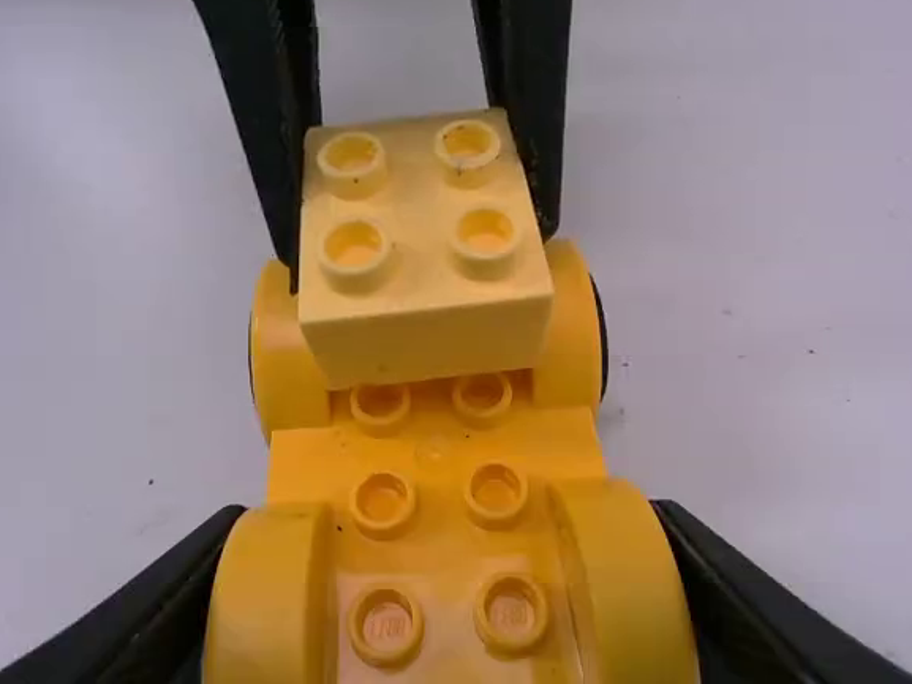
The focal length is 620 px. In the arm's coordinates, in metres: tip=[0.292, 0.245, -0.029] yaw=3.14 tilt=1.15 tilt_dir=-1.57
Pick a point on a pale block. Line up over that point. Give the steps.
Pale block: pixel (421, 242)
Spot straight below the gripper: (456, 539)
Gap right in the image ≈ -0.004 m
Gap up in the image ≈ 0.027 m
Image right, in the arm's axes = (cos(yaw), sin(yaw)) = (cos(3.14), sin(3.14)) = (-1.000, 0.002)
Image up, in the arm's axes = (-sin(yaw), cos(yaw)) = (-0.002, -1.000)
Move = gap right × image right + gap up × image up = -0.004 × (-1.000, 0.002) + 0.027 × (-0.002, -1.000) = (0.004, -0.027) m
New position = tip + move = (0.292, 0.245) + (0.004, -0.027) = (0.296, 0.218) m
Distance to move = √(0.004² + (-0.027)²) = 0.027 m
Lined up before the move (within 0.02 m)? 0.027 ≥ 0.02, so no
